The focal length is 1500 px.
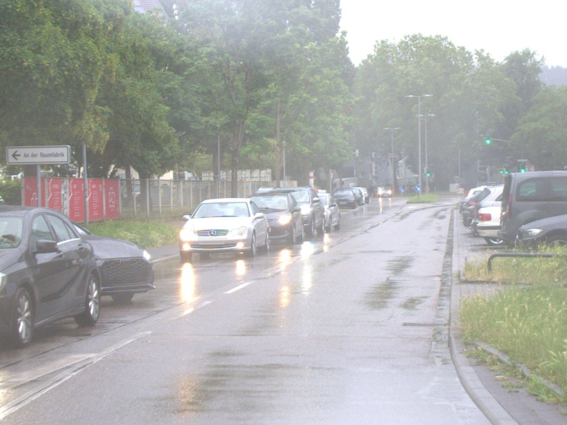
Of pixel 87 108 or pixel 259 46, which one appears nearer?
pixel 87 108

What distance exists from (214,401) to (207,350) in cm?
348

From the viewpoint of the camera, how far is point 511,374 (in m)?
12.3

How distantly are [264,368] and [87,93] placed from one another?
23743 mm

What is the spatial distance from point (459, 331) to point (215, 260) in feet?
63.0

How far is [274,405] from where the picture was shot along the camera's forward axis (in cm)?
1123

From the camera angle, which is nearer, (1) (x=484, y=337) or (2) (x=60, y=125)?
(1) (x=484, y=337)

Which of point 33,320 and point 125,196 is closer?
point 33,320

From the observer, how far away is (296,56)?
2246 inches

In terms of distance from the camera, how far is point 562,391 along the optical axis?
433 inches

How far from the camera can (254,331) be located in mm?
17278

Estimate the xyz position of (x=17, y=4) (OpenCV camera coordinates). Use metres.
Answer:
(-6.01, -4.68, 33.78)

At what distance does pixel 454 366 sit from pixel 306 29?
4393cm

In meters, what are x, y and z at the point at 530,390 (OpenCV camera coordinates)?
(1.85, 1.33, 11.33)

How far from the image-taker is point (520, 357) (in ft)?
43.0

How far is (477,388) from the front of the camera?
11.7m

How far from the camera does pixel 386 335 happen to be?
16.5 meters

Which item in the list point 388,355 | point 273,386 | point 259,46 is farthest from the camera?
point 259,46

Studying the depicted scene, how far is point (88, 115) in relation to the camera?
37.7 m

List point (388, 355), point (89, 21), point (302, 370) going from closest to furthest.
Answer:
1. point (302, 370)
2. point (388, 355)
3. point (89, 21)

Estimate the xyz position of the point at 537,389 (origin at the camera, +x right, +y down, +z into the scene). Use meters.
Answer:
(1.93, 1.33, 11.49)

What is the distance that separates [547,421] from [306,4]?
4463cm

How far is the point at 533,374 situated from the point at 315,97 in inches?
2217
